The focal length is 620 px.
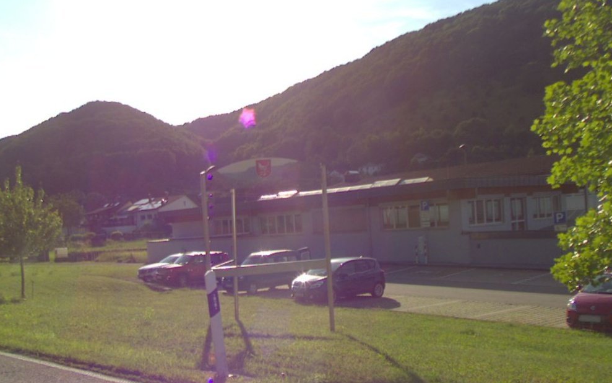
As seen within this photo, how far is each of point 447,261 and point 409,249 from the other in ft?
8.34

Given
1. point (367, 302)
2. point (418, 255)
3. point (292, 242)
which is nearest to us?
point (367, 302)

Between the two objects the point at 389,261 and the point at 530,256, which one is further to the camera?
the point at 389,261

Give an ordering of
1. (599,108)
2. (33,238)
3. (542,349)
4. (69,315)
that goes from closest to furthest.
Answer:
(599,108)
(542,349)
(69,315)
(33,238)

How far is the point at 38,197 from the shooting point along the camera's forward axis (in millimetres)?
21125

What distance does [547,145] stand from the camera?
437 inches

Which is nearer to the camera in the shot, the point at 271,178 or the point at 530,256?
the point at 271,178

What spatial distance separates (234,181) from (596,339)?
9.20m

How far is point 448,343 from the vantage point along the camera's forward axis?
41.6 ft

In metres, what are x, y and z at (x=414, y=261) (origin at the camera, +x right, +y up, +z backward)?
(6.46, -4.24, -39.32)

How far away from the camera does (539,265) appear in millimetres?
34638

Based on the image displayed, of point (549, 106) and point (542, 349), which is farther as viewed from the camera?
point (542, 349)

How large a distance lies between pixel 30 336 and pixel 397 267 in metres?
30.7

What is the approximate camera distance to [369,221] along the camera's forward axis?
41635 millimetres

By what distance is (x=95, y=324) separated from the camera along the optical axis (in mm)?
12323

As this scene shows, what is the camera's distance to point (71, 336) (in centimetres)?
1062

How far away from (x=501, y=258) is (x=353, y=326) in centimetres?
2228

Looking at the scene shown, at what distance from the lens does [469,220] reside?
123ft

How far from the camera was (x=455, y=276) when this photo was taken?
3361 cm

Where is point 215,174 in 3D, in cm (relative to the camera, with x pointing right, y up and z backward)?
(-190, 35, -1286)

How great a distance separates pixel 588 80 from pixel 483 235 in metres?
27.9

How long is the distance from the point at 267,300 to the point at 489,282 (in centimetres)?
1162

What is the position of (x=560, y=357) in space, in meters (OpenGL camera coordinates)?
(4.16, -2.71, -10.95)
